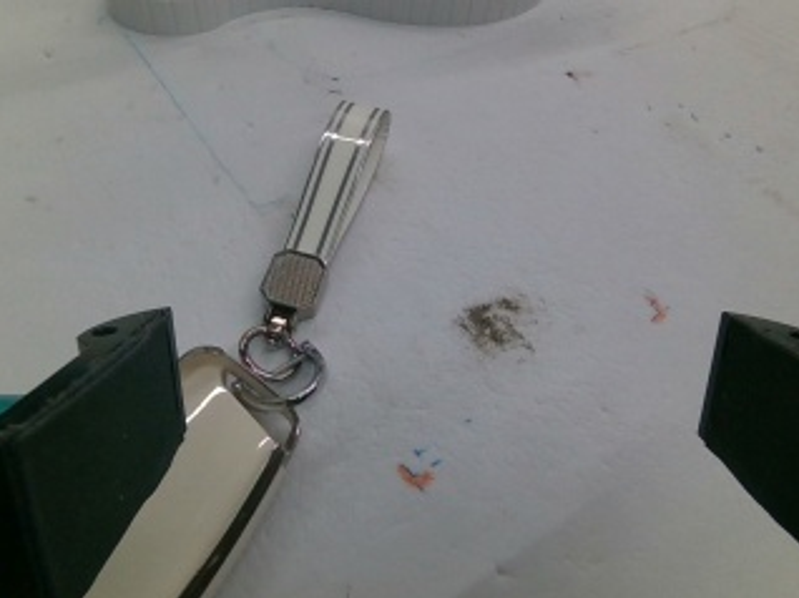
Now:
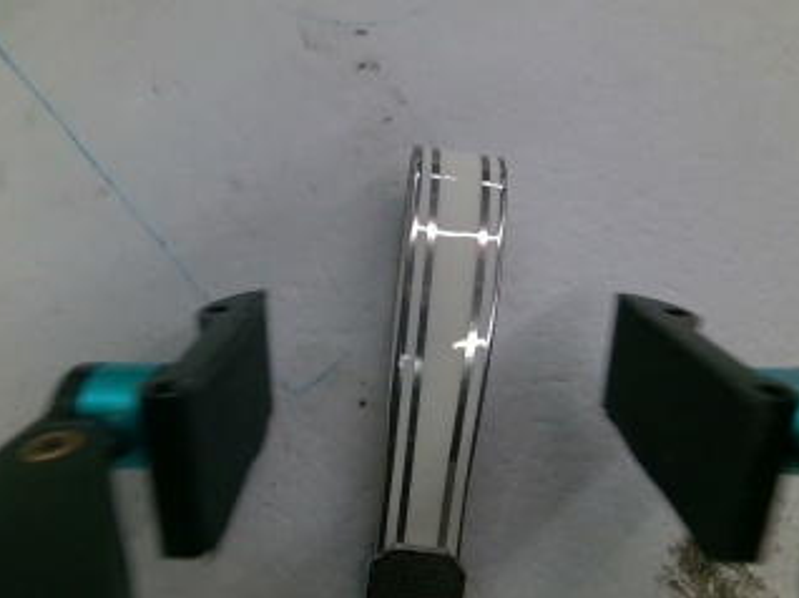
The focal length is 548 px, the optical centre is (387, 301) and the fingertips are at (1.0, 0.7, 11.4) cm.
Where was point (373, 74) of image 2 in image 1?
[337, 95]
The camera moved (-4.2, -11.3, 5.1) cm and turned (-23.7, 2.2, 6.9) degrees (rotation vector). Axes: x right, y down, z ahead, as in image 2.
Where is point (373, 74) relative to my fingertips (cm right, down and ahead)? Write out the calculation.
In image 1: (337, 95)
Lens distortion: small
Corrected for the turn = (337, 95) rotated by (23.7, -2.2, -6.9) degrees = (248, -223)
Shift in y = -223 - 74 = -297 px
Pixels from centre = -223 - 301 = -524 px
Depth = (focal length * move down - pixels from centre * move ahead) / shift = (548 * (-11.3) - (-524) * 5.1) / (-297) = (-6192.4 - (-2672.4)) / (-297) = -3520 / (-297) = 11.9 cm
Right of the camera = (x - centre x) * depth / focal length = (373 - 387) * 11.9 / 548 = -0.3 cm
Down from the camera = (y - centre y) * depth / focal length = (74 - 301) * 11.9 / 548 = -4.9 cm
Offset = (right, down, depth) - fingertips = (-0.3, -4.9, 11.9) - (1.0, 0.7, 11.4) = (-1.3, -5.6, 0.5) cm
If I closed now, would that point be between the fingertips? no
